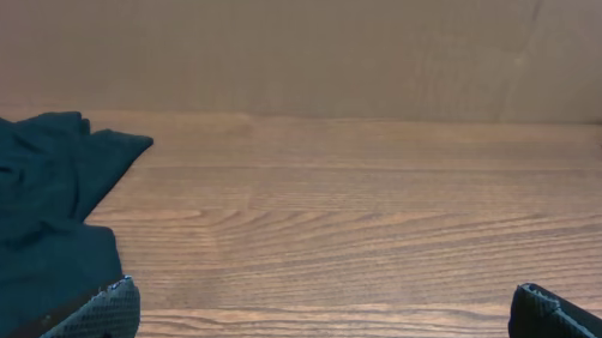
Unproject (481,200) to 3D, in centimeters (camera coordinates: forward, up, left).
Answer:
(42.7, -3.6, -20.4)

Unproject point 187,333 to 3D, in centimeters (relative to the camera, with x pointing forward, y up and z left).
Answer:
(28.0, -11.5, 7.9)

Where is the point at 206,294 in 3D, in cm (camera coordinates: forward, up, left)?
(31.0, -9.7, 7.2)

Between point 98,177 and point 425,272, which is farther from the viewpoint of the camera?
point 98,177

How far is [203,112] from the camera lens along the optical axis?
2.003 ft

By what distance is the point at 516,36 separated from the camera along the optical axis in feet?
1.80

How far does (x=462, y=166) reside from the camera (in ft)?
1.62

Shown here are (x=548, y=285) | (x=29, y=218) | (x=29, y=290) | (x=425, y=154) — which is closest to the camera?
(x=29, y=290)

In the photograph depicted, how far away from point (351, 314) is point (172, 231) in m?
0.18

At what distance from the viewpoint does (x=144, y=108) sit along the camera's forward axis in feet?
2.00

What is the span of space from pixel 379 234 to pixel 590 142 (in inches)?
17.15

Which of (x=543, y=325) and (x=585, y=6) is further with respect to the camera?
(x=585, y=6)

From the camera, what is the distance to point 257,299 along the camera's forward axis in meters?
0.31

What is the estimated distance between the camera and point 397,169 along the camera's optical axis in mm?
482

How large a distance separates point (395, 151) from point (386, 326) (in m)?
0.28

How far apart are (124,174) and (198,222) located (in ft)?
0.42

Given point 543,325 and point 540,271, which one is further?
point 540,271

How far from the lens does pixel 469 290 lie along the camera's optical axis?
31.6 centimetres

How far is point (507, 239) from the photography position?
0.37 meters

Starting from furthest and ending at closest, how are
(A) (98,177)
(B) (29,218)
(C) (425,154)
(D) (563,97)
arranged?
(D) (563,97) > (C) (425,154) > (A) (98,177) > (B) (29,218)

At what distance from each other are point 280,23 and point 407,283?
38.4 cm

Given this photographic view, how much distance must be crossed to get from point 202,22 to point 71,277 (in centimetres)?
36.4

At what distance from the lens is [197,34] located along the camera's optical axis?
0.54 meters
